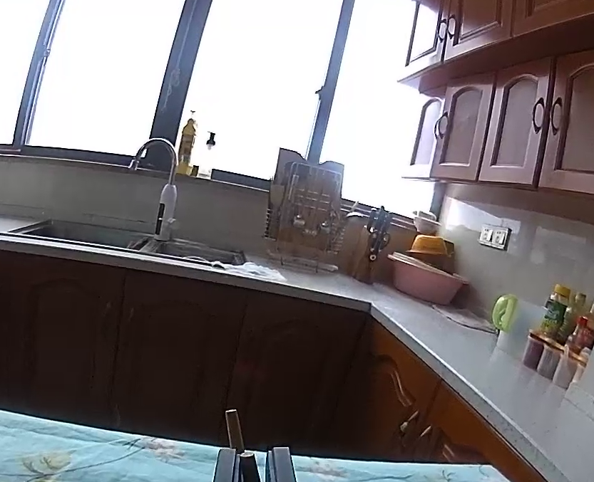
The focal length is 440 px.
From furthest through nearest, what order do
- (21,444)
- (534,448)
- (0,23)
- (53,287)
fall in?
1. (0,23)
2. (53,287)
3. (534,448)
4. (21,444)

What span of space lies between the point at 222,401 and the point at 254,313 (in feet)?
0.900

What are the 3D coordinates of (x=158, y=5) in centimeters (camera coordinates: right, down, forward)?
(-57.6, -111.4, 178.5)

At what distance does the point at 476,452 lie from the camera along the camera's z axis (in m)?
0.755

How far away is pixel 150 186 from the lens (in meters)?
1.707

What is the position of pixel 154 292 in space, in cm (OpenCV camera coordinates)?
(-37.5, 12.9, 113.9)

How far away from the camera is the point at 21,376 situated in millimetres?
1089

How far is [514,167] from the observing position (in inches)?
54.35

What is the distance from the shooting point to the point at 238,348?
1.201 metres

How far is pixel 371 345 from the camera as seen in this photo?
125.7 cm

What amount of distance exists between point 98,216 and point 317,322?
1000 mm

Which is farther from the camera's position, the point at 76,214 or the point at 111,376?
the point at 76,214

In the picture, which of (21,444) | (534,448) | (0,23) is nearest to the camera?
(21,444)

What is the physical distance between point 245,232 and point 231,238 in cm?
6.2

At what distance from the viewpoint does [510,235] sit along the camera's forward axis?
63.66 inches

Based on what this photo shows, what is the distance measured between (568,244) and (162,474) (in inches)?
56.29

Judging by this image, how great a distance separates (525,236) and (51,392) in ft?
5.560

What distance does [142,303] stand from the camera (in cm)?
113.6

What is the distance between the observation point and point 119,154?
180.5 cm

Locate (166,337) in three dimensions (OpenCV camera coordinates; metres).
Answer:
(-0.352, 0.255, 1.157)

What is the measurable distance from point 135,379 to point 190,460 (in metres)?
0.837

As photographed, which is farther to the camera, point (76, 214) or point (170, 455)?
point (76, 214)

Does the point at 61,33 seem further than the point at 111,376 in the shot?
Yes
